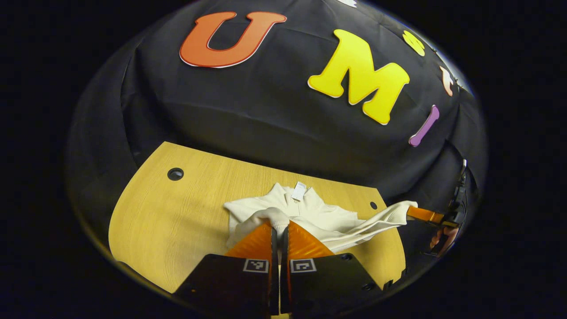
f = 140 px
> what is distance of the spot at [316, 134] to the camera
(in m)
around 0.461 metres
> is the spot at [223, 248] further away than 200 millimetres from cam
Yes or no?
yes
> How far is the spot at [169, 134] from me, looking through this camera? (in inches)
around 16.3 inches
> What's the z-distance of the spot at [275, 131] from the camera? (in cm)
around 44.2 centimetres
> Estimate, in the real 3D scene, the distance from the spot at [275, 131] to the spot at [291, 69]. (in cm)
around 22.4 centimetres
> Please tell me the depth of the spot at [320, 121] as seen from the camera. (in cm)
around 42.2 centimetres
